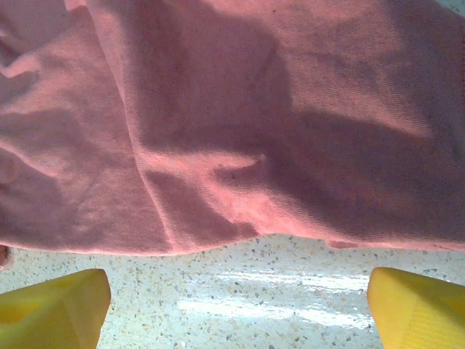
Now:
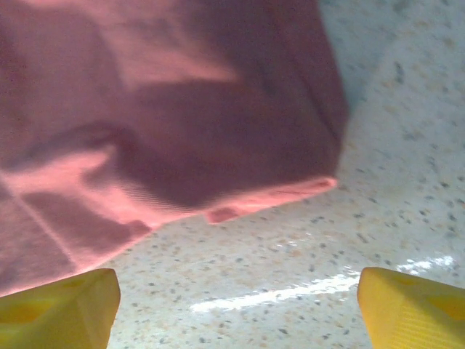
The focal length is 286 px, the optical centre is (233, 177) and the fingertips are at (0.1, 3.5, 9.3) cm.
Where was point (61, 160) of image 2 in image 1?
[206, 153]
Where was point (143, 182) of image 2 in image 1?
[296, 197]
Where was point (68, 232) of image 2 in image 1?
[177, 215]
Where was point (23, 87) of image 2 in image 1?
[179, 76]
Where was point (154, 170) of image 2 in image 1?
[305, 189]
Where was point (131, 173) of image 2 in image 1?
[282, 186]
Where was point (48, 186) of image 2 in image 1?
[176, 170]
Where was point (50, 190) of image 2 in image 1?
[175, 174]
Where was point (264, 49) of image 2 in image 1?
[457, 117]
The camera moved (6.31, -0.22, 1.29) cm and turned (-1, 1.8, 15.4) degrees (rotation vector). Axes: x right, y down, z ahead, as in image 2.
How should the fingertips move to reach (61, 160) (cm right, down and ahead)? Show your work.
In image 1: (206, 153)
Lens distortion: small
Without the rotation = (206, 153) rotated by (1, -1.8, -15.4) degrees = (191, 157)
Parallax in x = 191 − 61 = 130 px
Pixels from centre = 191 − 233 = -42 px
Depth = (focal length × move right − pixels from centre × move ahead) / parallax = (286 × 6.31 − (-42) × 1.29) / 130 = (1804.66 − (-54.18)) / 130 = 1858.84 / 130 = 14.3 cm
Right of the camera ≈ -8.8 cm
Down from the camera ≈ -0.9 cm
From the fingertips = (right, down, depth) − fingertips = (-8.8, -0.9, 14.3) − (0.1, 3.5, 9.3) = (-8.9, -4.4, 5.0) cm
Between the fingers? no
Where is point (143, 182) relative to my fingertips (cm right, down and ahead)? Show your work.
In image 1: (296, 197)
Lens distortion: small
Without the rotation = (296, 197) rotated by (1, -1.8, -15.4) degrees = (289, 176)
Parallax in x = 289 − 143 = 146 px
Pixels from centre = 289 − 233 = 56 px
Depth = (focal length × move right − pixels from centre × move ahead) / parallax = (286 × 6.31 − 56 × 1.29) / 146 = (1804.66 − 72.24) / 146 = 1732.42 / 146 = 11.9 cm
Right of the camera = (x − centre x) × depth / focal length = (143 − 233) × 11.9 / 286 = -3.7 cm
Down from the camera = (y − centre y) × depth / focal length = (182 − 177) × 11.9 / 286 = 0.2 cm
From the fingertips = (right, down, depth) − fingertips = (-3.7, 0.2, 11.9) − (0.1, 3.5, 9.3) = (-3.8, -3.3, 2.6) cm
Between the fingers? no
